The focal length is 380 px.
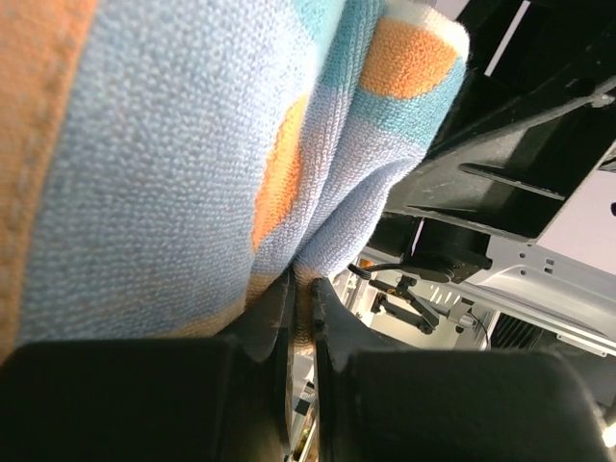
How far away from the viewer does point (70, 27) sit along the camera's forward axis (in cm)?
5.2

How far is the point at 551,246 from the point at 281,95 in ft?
1.38

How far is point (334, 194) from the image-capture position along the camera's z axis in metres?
0.13

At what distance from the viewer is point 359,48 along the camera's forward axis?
111 mm

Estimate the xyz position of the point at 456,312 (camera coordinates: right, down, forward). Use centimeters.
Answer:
(40.5, 21.4, 102.9)

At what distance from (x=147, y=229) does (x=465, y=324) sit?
1093 mm

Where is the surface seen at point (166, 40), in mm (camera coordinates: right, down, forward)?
(-23, -32, 61)

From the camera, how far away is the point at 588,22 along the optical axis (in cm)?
14.6

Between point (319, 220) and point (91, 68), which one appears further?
point (319, 220)

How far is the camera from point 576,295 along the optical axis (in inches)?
15.54

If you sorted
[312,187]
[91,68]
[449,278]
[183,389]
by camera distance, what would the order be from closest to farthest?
1. [183,389]
2. [91,68]
3. [312,187]
4. [449,278]

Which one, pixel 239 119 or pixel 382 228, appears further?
pixel 382 228

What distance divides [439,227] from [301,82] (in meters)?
0.35

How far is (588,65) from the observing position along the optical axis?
132 millimetres

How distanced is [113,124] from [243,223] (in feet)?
0.15

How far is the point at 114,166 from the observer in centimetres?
6.5

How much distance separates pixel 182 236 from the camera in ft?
0.28
